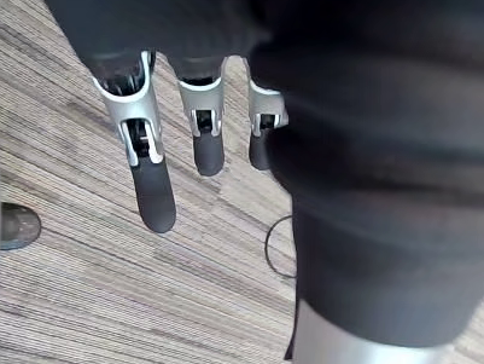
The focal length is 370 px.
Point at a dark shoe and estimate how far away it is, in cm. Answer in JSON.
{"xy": [21, 225], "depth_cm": 51.4}
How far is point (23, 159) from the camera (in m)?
0.53
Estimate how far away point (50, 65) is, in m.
0.55
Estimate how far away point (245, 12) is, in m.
0.08
